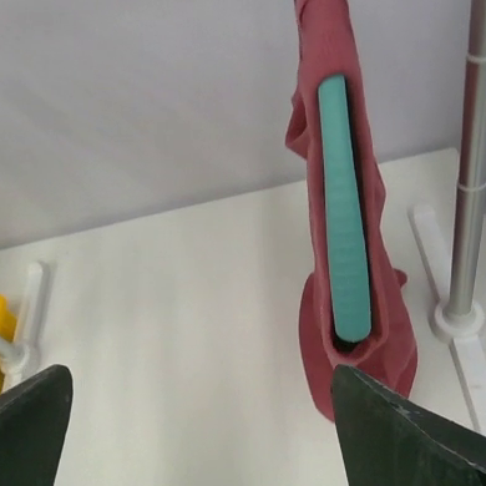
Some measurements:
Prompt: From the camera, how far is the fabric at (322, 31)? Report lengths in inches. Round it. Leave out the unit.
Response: 8

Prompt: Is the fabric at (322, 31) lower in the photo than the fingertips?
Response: no

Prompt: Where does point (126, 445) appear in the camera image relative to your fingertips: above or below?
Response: below

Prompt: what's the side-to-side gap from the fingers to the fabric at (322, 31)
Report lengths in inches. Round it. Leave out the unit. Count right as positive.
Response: +2

